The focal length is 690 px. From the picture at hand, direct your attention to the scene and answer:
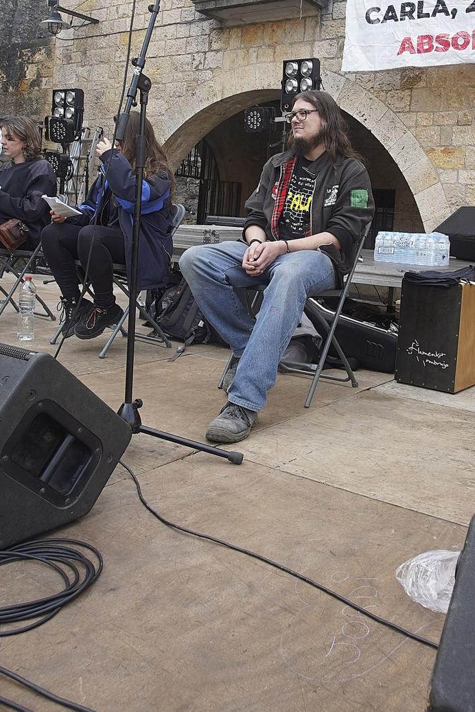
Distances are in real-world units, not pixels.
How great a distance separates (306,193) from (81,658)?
75.5 inches

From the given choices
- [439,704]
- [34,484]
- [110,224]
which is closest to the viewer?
[439,704]

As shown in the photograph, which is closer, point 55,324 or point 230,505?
point 230,505

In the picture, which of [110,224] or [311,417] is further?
[110,224]

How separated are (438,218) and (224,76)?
3168mm

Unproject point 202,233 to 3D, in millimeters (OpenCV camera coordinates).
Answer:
(-239, -860, 4755)

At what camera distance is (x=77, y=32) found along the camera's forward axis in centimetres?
896

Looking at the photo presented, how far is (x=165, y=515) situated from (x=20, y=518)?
1.08ft

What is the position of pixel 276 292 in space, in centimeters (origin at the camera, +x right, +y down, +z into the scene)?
(13, -22, 231)

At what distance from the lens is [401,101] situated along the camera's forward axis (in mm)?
6491

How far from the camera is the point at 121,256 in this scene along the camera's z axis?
3.38m

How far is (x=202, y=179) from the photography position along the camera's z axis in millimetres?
10133

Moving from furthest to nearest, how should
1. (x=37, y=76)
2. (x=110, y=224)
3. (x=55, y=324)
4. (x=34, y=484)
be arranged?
(x=37, y=76) > (x=55, y=324) > (x=110, y=224) > (x=34, y=484)

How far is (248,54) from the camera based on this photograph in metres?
7.54

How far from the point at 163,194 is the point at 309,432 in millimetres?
1491

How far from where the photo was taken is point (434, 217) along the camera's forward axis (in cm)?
647

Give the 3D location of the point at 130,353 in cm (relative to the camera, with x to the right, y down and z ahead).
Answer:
(-32, -2, 222)

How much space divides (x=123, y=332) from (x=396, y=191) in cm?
707

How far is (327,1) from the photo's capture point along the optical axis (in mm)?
6775

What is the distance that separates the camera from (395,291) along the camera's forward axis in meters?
4.91

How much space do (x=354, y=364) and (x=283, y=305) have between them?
115cm

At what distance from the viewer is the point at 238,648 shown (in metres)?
1.22

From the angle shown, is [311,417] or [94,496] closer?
[94,496]
